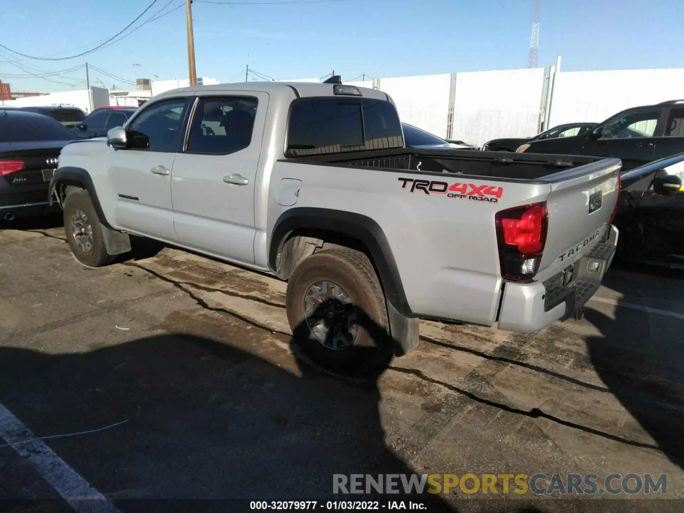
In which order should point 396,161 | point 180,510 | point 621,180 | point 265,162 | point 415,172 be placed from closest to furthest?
point 180,510, point 415,172, point 265,162, point 396,161, point 621,180

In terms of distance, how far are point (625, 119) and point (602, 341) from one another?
652cm

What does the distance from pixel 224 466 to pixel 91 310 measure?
2690 mm

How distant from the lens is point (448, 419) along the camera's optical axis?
3064 millimetres

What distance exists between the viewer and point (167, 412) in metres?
3.11

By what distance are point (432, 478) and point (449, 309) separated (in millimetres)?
931

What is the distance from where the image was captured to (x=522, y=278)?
272 cm

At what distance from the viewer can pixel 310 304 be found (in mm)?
3650

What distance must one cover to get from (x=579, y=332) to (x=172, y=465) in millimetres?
3384

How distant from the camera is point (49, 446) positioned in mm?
2785

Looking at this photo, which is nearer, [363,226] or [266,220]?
[363,226]

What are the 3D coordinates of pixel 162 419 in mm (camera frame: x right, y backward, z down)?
(-1090, -3045, 991)

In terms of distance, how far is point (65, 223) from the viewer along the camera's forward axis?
5961 millimetres

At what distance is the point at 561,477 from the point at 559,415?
0.58 m

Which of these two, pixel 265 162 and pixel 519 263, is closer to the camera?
pixel 519 263

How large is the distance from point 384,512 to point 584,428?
1.39m

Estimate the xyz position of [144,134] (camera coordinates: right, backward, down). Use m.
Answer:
(-1.93, -4.90, -1.20)

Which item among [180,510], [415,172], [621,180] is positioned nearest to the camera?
[180,510]

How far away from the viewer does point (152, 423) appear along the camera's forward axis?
3008mm

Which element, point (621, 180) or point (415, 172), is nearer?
point (415, 172)

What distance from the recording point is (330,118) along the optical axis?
13.8 ft

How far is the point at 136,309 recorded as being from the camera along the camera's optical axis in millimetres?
4688

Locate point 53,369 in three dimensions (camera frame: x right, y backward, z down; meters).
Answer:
(-2.07, -3.60, 0.81)
